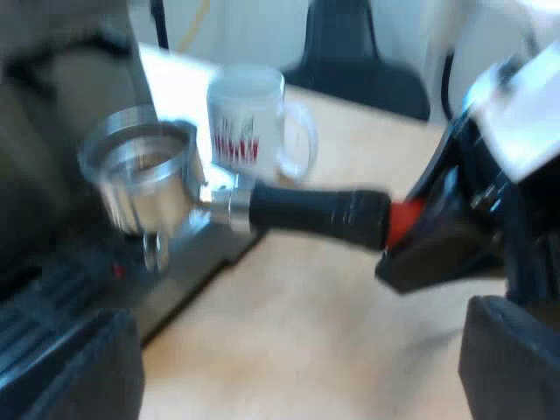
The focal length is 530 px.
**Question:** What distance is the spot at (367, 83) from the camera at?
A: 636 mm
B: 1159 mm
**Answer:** B

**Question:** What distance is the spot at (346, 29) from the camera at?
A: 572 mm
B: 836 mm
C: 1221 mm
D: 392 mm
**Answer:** C

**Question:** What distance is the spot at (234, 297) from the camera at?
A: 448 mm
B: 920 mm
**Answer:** A

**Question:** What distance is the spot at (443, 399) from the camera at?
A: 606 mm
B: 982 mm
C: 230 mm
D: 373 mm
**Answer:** D

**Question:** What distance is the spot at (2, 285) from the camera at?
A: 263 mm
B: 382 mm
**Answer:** B

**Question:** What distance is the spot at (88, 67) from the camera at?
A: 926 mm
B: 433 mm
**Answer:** B

